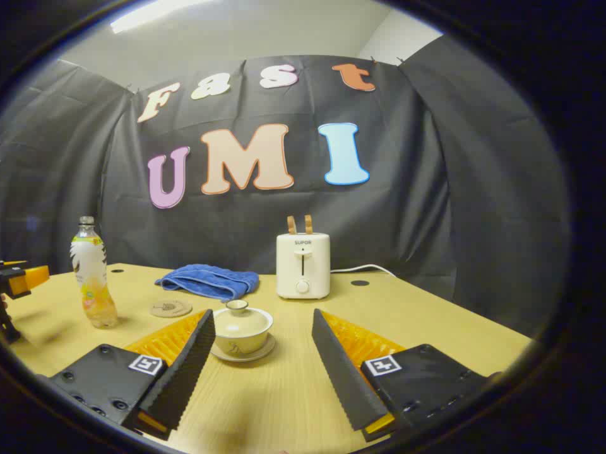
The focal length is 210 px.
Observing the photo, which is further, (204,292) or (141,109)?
(141,109)

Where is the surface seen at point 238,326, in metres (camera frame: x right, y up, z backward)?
(-0.073, -0.136, -0.207)

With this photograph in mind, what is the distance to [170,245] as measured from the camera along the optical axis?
79.7 cm

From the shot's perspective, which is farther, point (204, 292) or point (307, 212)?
point (307, 212)

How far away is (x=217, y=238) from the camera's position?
797 mm

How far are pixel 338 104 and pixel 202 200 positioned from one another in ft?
2.675

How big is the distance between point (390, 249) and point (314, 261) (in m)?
0.440

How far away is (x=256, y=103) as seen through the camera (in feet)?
2.575

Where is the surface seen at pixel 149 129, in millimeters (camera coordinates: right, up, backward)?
(-859, 671, -800)

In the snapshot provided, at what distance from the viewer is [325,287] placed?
482 mm

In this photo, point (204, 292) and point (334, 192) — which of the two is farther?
point (334, 192)

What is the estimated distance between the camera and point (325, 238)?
485 mm

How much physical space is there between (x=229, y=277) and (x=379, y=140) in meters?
0.848

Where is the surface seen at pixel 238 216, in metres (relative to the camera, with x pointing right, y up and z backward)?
(-0.262, 0.049, -0.794)

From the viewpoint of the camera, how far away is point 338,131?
2.570ft

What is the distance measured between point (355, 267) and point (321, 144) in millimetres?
588

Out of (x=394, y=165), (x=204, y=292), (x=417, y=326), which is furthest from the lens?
(x=394, y=165)

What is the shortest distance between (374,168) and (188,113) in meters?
0.979

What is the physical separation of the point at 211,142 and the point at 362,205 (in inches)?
28.38

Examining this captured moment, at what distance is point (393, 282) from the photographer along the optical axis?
0.600m

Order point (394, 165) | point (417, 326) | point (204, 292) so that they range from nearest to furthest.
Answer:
point (417, 326) → point (204, 292) → point (394, 165)

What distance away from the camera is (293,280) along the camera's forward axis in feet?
1.565

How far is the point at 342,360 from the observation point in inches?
3.04
